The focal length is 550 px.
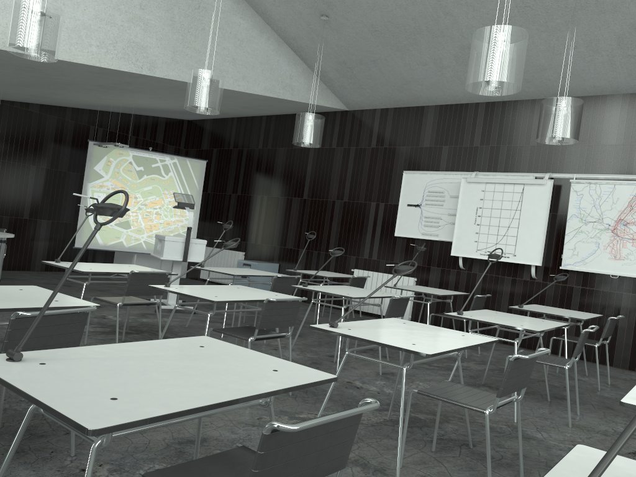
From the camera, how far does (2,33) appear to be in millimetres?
4874

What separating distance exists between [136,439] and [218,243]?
26.0 ft

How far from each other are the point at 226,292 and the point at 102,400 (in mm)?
2567

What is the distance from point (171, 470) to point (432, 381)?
11.5 feet

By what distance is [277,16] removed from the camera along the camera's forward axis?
7.23 metres

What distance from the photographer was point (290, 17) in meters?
7.15

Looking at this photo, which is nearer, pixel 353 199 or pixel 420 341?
pixel 420 341

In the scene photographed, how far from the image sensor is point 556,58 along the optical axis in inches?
252

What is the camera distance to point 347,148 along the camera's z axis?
9.01m

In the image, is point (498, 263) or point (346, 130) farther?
point (346, 130)

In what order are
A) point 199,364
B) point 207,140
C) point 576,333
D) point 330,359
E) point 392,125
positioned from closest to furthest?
point 199,364, point 330,359, point 576,333, point 392,125, point 207,140

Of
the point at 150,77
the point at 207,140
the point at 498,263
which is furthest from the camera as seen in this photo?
the point at 207,140

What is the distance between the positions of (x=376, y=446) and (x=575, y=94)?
5.68 m

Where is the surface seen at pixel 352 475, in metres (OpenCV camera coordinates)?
(0.17, 1.15, 2.67)

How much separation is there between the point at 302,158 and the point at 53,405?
8.47 m

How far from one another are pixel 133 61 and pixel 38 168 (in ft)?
14.0

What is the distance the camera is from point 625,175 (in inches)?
256

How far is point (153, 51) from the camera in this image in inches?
240

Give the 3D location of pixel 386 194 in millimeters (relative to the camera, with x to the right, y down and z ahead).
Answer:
(1047, -684, 8478)

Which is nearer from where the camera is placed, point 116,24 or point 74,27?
point 74,27

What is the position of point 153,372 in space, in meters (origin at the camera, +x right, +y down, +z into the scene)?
(-0.50, 0.40, 1.67)

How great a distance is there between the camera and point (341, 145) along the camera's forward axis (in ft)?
29.8

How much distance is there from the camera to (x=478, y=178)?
7341 mm
